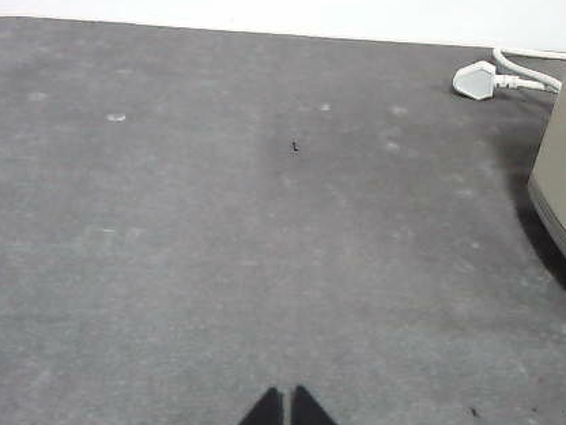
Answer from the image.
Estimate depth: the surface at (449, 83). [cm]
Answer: Around 62.1 centimeters.
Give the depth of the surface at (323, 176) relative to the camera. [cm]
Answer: Roughly 44.2 centimeters.
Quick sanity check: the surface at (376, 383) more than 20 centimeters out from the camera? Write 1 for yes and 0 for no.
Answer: 1
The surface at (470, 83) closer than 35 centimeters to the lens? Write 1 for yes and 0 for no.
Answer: 0
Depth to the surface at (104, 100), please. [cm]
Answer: I'd say 53.0 centimeters.
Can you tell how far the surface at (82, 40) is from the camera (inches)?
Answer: 25.9 inches.
